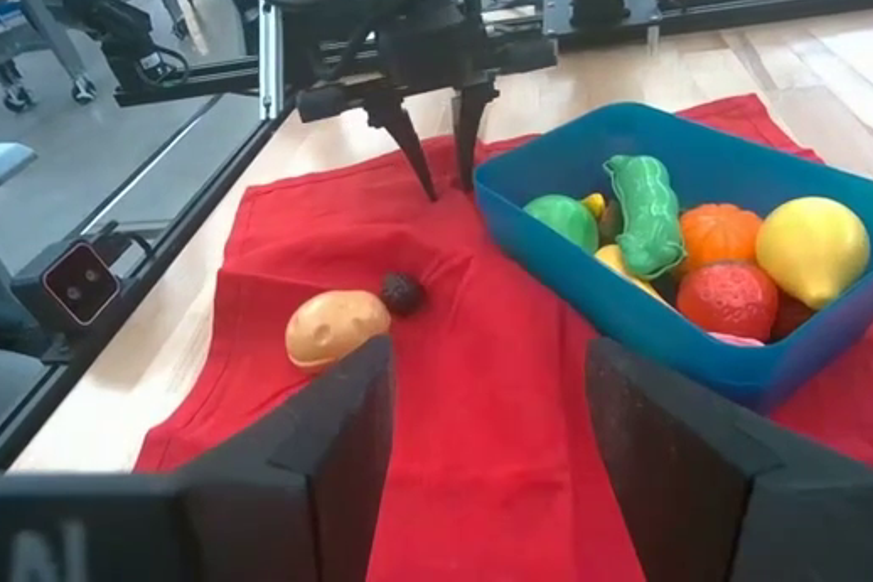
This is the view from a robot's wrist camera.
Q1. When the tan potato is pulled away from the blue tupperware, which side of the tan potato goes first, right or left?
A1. left

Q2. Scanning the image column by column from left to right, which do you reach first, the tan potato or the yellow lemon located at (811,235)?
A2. the tan potato

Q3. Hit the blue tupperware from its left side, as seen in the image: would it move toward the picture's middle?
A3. no

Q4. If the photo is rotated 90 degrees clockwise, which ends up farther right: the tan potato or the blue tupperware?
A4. the blue tupperware

